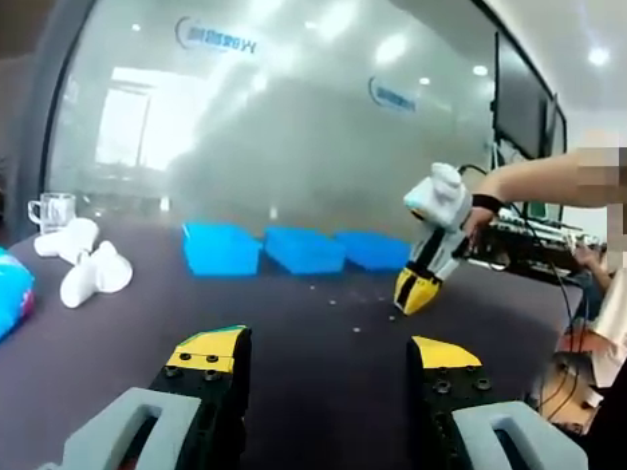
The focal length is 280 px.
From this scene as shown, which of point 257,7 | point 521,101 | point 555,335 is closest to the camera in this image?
point 555,335

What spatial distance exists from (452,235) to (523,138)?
0.82 m

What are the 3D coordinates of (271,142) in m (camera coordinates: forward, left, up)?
(0.746, 0.118, 0.251)

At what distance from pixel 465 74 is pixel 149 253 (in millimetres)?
1490

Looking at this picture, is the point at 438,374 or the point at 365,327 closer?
the point at 438,374

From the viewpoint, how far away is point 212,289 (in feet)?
1.32

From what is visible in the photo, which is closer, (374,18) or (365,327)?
(365,327)

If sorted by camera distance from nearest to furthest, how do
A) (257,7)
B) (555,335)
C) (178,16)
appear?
(555,335) → (178,16) → (257,7)

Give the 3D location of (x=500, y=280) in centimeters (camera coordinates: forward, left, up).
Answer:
(60.0, -46.7, -12.2)

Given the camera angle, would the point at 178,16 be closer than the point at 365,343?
No

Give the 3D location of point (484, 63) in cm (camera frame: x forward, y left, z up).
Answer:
(118.0, -95.6, 96.5)

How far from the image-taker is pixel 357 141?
874 mm

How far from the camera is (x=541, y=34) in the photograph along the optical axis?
4.065 feet

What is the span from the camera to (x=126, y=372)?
0.589ft

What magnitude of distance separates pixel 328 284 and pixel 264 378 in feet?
0.95

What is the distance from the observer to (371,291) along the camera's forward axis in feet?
1.57

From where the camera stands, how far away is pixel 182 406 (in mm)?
62

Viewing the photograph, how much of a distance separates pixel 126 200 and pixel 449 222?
0.70 meters

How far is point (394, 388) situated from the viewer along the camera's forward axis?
216mm

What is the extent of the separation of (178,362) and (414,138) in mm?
1091

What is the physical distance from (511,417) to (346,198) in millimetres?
868

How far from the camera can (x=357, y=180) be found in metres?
0.91

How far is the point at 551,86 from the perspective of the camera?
191.5 cm
